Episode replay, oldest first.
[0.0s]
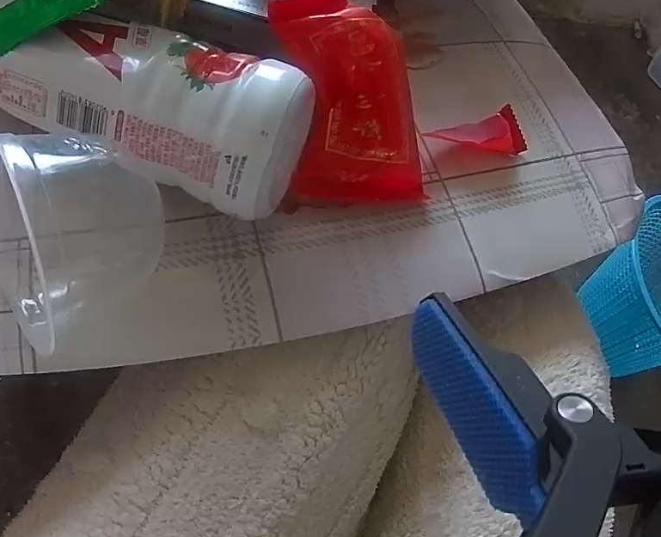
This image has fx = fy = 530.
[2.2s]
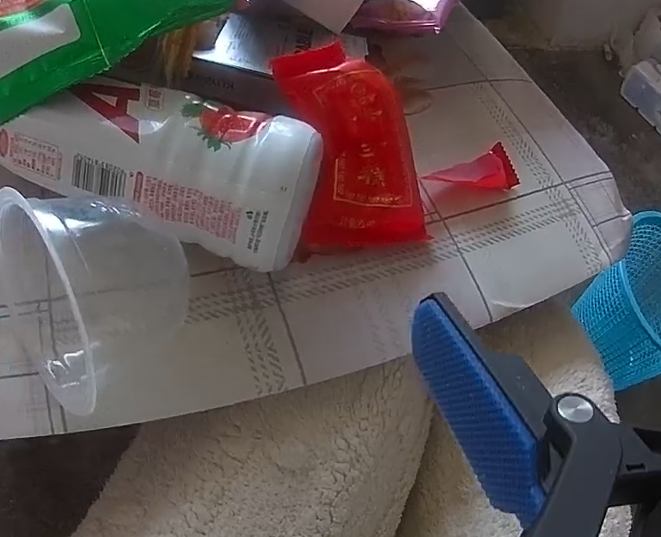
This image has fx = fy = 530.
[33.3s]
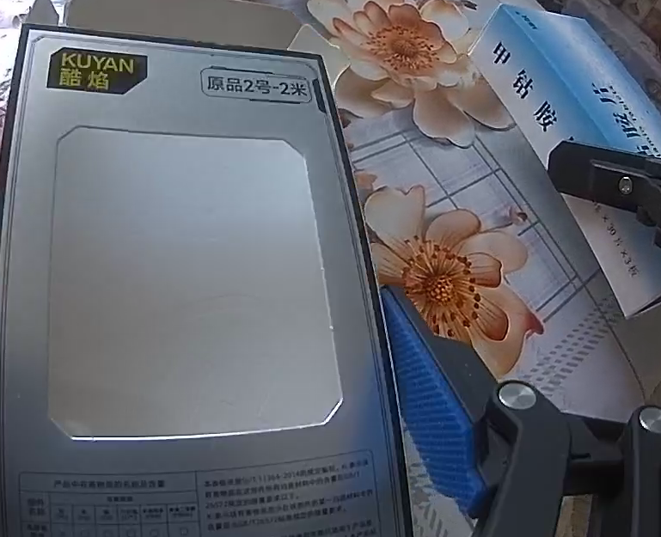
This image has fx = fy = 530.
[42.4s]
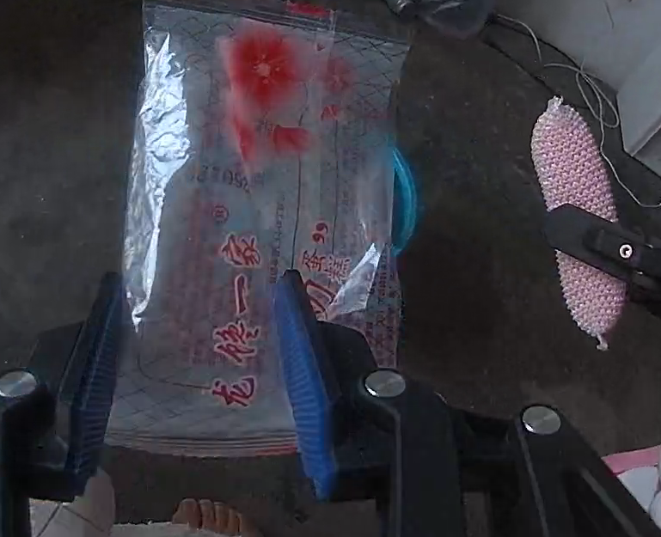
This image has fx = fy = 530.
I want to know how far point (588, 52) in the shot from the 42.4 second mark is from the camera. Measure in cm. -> 130.1
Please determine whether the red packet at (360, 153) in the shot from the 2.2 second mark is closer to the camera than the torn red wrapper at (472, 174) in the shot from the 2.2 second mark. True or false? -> true
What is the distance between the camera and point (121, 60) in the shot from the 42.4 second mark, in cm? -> 85.1
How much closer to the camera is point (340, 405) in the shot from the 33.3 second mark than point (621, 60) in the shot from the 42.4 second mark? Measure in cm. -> 117.1
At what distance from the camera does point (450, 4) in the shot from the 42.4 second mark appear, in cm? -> 112.9
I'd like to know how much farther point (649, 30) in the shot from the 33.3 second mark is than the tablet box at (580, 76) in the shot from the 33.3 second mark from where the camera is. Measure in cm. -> 102.8
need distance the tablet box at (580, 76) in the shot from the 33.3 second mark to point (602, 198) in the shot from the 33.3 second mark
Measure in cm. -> 5.6
